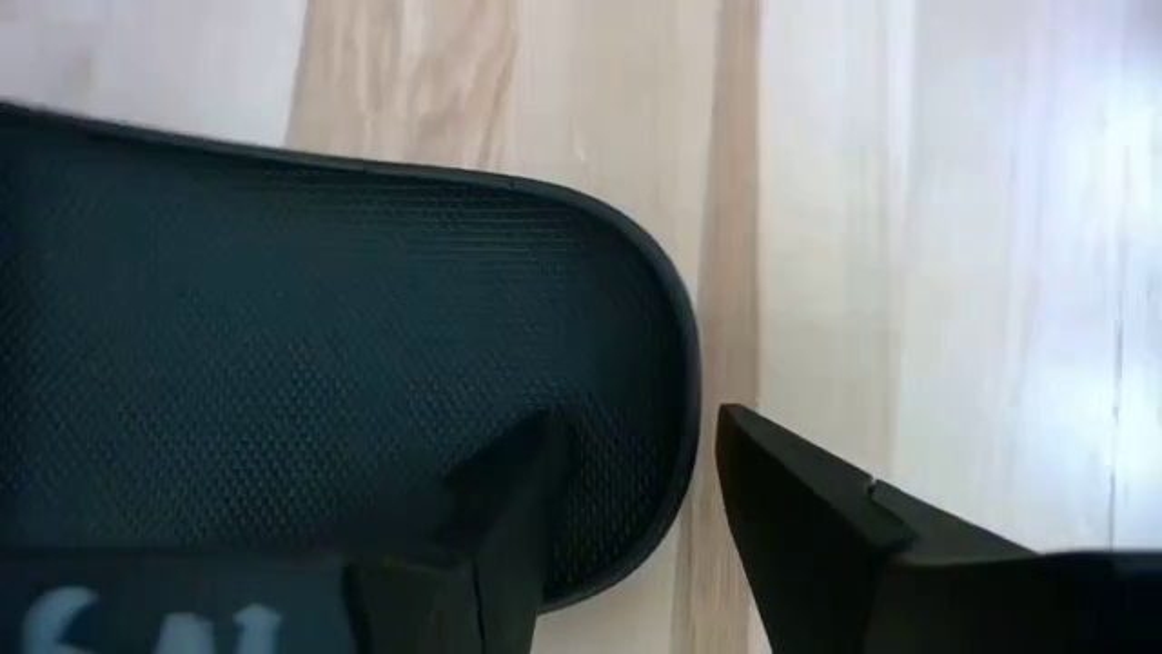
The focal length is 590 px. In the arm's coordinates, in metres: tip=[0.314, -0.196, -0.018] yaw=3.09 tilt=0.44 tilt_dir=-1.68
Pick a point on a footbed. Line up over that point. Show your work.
Footbed: at (275, 346)
Spot straight below the gripper: (639, 435)
Error right in the image ≈ -0.061 m
Error up in the image ≈ 0.016 m
Image right, in the arm's axes = (cos(yaw), sin(yaw)) = (cos(3.09), sin(3.09)) = (-0.999, 0.052)
Image up, in the arm's axes = (-sin(yaw), cos(yaw)) = (-0.052, -0.999)
Move = error right * image right + error up * image up = -0.061 * (-0.999, 0.052) + 0.016 * (-0.052, -0.999) = (0.060, -0.019) m
Goal = tip + move = (0.314, -0.196) + (0.060, -0.019) = (0.374, -0.215) m
Distance to move = sqrt(0.060^2 + (-0.019)^2) = 0.063 m
Lined up before the move (within 0.02 m)? 0.063 >= 0.02, so no
